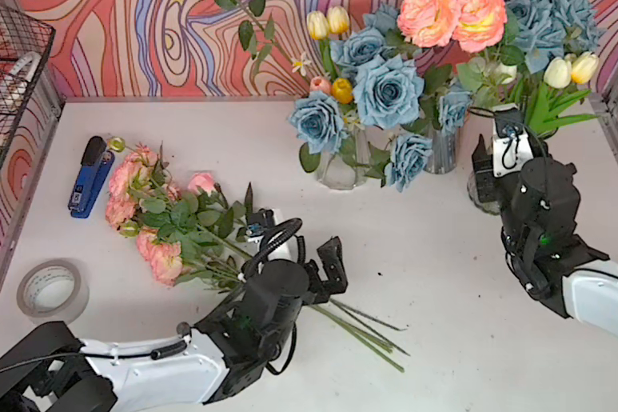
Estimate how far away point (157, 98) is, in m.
1.26
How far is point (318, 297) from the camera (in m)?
0.78
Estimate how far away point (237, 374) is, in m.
0.64
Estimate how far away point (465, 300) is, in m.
0.94
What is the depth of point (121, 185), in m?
0.95
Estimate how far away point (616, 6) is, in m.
1.11
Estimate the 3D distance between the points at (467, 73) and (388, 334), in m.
0.41
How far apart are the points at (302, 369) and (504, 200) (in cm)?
39.2
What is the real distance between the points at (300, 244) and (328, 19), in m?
0.38
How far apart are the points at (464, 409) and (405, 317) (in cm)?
15.5
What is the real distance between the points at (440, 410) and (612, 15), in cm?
79.7
